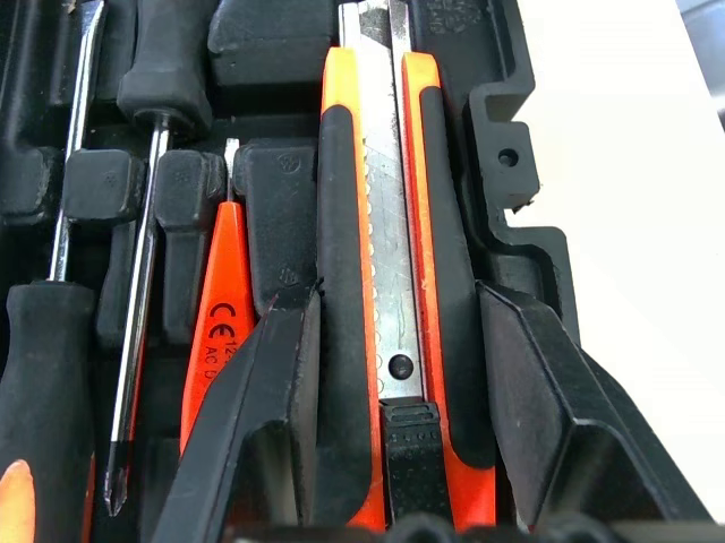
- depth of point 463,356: 4 inches
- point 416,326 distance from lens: 4 inches
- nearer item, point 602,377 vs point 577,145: point 602,377
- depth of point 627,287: 5 inches
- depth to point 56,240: 4 inches
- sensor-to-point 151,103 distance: 4 inches
